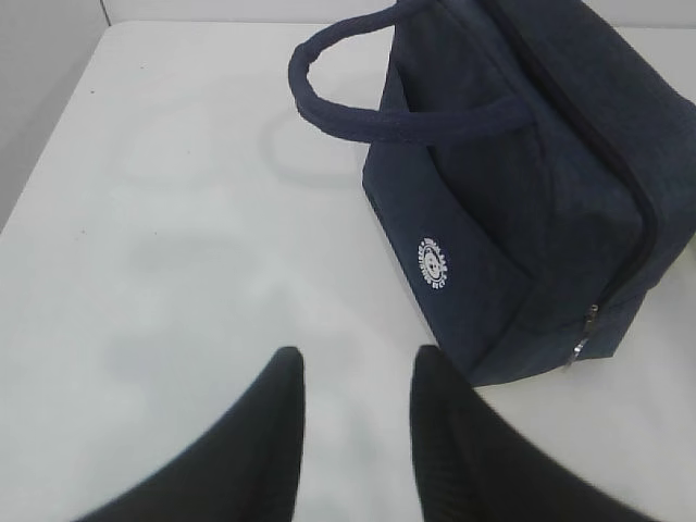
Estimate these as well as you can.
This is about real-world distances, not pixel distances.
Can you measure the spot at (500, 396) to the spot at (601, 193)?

approx. 6.5 inches

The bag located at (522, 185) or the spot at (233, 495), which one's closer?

the spot at (233, 495)

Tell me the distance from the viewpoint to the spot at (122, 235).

approx. 17.3 inches

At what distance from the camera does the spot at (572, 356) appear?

approx. 13.4 inches

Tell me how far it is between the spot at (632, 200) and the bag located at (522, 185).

approx. 2.0 inches

